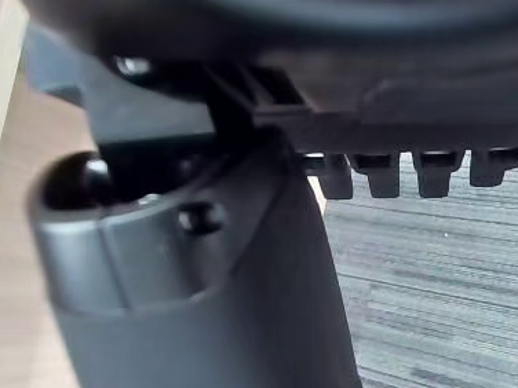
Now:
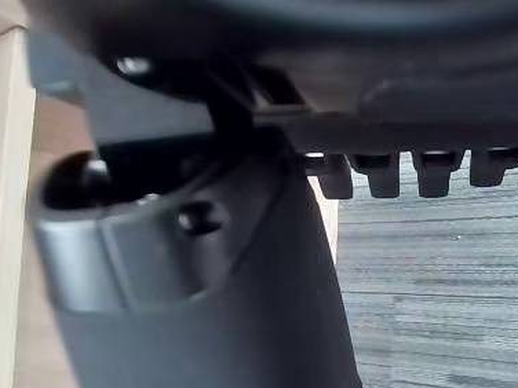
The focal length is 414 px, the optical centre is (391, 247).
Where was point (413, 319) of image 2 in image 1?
[387, 309]
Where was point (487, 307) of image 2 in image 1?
[460, 308]
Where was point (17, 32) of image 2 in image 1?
out of view
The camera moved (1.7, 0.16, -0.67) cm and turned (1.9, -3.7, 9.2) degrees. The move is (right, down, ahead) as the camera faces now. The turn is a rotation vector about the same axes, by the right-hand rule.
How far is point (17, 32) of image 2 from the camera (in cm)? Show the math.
Match in image 1: out of view, so can't triangulate
Estimated depth: about 31.2 cm
